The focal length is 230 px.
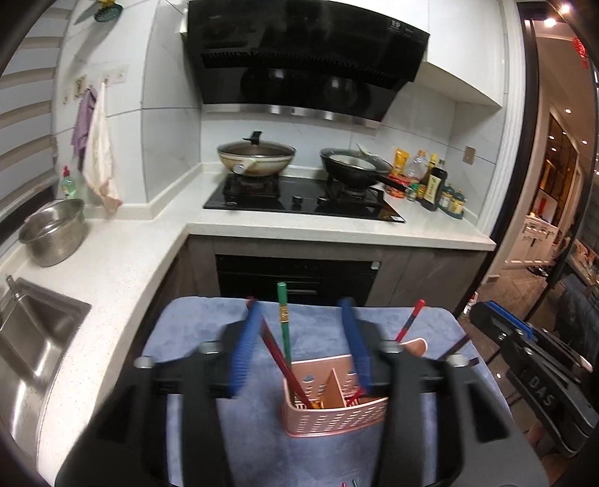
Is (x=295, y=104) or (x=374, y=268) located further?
(x=295, y=104)

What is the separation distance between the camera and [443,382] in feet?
0.204

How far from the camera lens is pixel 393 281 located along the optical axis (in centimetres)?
88.4

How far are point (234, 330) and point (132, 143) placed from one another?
0.712 meters

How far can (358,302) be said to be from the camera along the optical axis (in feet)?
3.046

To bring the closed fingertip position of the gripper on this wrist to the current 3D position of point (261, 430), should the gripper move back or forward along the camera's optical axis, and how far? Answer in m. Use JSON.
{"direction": "forward", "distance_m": 0.125}

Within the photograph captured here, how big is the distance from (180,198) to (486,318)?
94.7 centimetres

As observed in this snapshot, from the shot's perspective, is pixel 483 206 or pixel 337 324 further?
pixel 483 206

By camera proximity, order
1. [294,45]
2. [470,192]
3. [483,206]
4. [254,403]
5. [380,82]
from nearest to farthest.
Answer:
[254,403] < [294,45] < [380,82] < [483,206] < [470,192]

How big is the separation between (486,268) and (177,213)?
4.810ft

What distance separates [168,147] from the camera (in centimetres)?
70.3

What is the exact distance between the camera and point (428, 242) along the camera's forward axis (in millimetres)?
778

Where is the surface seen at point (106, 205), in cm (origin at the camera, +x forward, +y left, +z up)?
(56.2, 64.8, 12.5)

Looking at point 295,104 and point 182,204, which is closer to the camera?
point 182,204

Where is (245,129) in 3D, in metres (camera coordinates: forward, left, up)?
(1.054, 0.278, 0.581)

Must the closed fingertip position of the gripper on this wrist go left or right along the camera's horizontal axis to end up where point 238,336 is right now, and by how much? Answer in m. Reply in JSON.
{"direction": "left", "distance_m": 0.026}

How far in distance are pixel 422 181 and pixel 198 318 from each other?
1.197 meters

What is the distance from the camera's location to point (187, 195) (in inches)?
33.14

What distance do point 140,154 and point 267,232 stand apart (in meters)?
0.473

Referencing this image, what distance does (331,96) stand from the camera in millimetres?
896

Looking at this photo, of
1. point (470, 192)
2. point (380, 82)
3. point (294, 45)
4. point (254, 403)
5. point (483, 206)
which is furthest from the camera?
point (470, 192)

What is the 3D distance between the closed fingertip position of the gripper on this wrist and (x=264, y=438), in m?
0.279

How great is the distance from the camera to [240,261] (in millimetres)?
770

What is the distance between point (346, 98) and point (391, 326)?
964 mm

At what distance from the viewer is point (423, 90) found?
975 millimetres

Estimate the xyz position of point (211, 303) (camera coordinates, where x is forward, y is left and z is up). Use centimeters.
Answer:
(47.1, 19.6, -13.3)

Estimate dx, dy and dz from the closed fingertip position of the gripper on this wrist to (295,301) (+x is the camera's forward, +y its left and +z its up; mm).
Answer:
(761, 18, -193)
